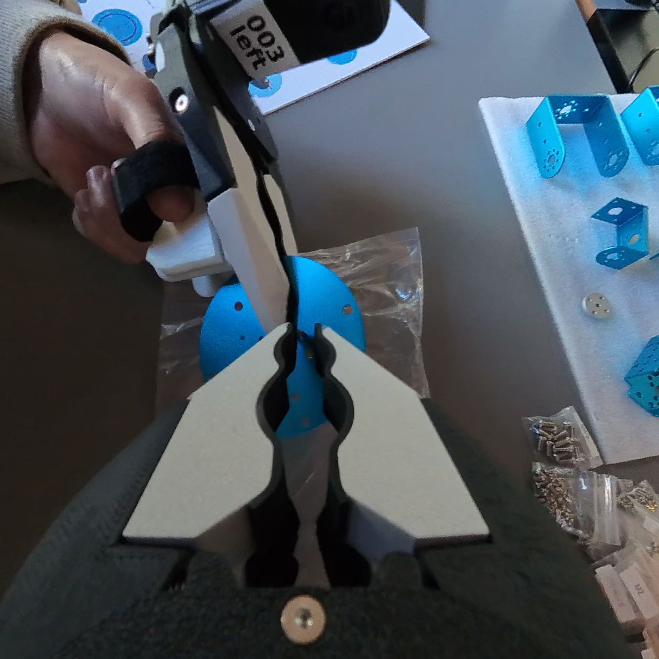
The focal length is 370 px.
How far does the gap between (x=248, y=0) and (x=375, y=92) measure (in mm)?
181

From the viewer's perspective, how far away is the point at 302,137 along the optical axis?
1.016 feet

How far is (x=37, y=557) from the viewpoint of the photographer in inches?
2.14

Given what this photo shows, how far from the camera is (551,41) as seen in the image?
40.0cm

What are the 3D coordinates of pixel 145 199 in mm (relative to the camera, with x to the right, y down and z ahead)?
(-78, -54, 157)

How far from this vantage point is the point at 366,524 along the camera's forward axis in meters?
0.064

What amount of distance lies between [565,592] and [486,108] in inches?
15.09

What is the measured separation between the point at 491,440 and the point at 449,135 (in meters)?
0.253

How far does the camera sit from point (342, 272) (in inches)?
10.46

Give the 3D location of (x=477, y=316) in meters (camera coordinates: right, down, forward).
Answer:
(0.106, -0.007, 0.274)

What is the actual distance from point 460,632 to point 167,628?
0.039m

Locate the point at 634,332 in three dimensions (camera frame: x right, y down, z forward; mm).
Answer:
(224, 5, 285)

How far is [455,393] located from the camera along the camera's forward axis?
24.9 centimetres

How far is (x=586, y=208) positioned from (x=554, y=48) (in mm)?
186

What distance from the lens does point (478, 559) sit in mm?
58

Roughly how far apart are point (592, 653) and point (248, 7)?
249mm

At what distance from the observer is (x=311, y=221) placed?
0.282 metres

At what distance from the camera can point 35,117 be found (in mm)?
204
